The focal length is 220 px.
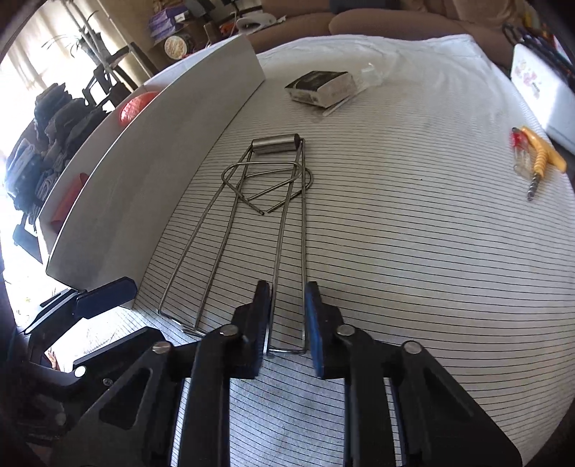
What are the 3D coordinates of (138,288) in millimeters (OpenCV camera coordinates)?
(-145, 56, 180)

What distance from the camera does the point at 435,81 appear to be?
0.662 feet

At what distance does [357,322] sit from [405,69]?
0.35 meters

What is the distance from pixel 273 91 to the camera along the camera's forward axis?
289 millimetres

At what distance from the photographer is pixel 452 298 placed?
100mm

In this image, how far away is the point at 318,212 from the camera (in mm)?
159

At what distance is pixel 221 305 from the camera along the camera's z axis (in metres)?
0.15

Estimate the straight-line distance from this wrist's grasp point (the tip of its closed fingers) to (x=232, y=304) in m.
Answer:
0.04

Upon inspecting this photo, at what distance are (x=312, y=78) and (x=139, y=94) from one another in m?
0.43

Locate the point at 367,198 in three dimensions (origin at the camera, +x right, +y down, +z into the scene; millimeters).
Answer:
(60, -24, 153)

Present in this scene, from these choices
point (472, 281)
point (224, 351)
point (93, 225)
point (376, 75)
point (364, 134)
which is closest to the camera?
point (224, 351)

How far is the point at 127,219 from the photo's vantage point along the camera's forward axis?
161 mm

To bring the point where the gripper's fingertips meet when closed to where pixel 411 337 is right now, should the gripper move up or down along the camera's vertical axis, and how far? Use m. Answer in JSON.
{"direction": "down", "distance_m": 0.023}

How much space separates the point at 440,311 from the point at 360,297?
0.168ft

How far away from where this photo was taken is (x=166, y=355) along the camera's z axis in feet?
0.20

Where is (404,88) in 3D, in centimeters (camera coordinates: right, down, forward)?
(15.0, -18.1, 20.8)

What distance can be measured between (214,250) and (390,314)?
0.14 m

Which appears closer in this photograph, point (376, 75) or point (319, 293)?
point (319, 293)

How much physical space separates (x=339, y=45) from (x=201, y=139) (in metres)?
0.38

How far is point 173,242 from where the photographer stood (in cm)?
19.5

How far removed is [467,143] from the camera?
0.14 metres

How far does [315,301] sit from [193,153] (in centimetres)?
21.1

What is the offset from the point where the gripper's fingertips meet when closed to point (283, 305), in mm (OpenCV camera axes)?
(-3, 10, 5)

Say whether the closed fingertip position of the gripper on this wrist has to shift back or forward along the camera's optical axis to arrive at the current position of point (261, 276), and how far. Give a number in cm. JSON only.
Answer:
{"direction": "forward", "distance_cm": 2.0}

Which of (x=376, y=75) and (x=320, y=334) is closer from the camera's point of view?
(x=320, y=334)

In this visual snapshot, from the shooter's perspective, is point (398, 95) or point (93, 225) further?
point (398, 95)

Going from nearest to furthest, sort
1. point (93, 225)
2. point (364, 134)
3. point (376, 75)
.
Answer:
point (93, 225), point (364, 134), point (376, 75)
